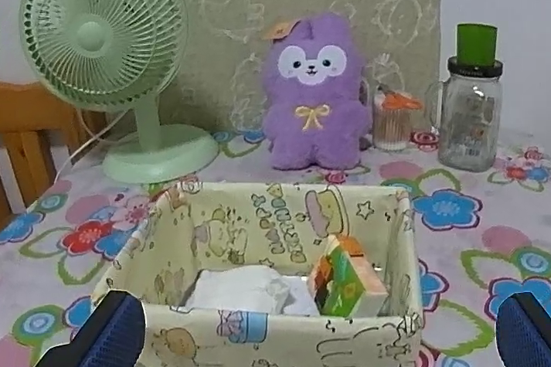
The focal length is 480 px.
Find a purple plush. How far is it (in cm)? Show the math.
Pixel: (316, 102)
Opposite edges: (266, 93), (362, 91)
Apparent size = √((362 − 266)² + (93 − 91)²) = 96 px
Physical size ≈ 12.9 cm
Depth = focal length × physical size ÷ apparent size = 480 × 12.9 ÷ 96 = 64.5 cm
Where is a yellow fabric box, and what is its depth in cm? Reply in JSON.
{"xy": [277, 365], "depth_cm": 25.7}
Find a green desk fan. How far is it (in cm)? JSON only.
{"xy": [115, 71], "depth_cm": 51.0}
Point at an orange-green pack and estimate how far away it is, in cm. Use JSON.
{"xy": [343, 287], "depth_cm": 33.4}
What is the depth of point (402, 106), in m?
0.611
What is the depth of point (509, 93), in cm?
70.3
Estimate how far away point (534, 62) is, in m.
0.680
